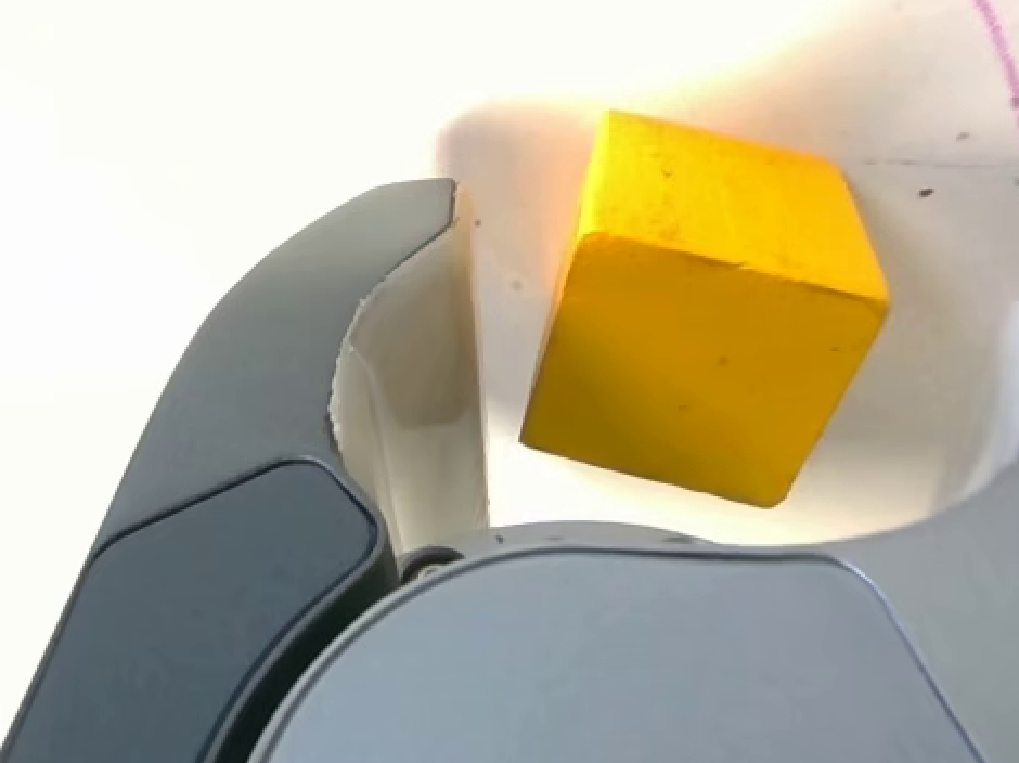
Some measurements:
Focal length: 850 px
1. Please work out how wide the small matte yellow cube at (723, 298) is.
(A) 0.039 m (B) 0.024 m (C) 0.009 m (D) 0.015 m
(A)
